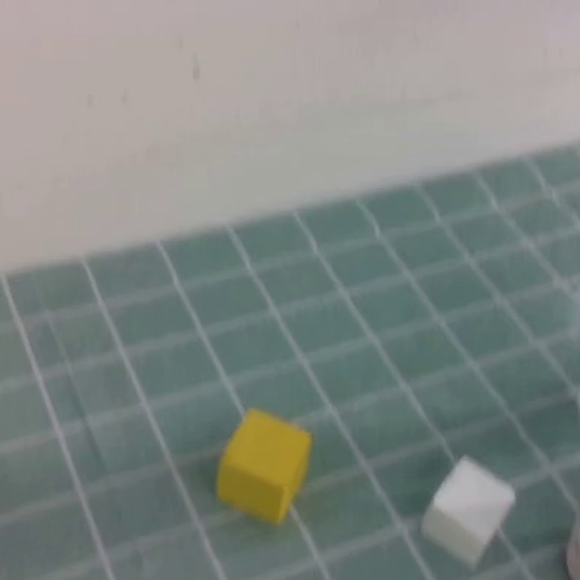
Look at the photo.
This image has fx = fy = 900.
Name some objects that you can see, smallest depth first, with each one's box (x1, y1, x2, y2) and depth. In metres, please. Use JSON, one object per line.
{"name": "yellow cube", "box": [218, 408, 312, 522], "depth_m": 0.442}
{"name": "white cube", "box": [422, 457, 515, 567], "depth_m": 0.451}

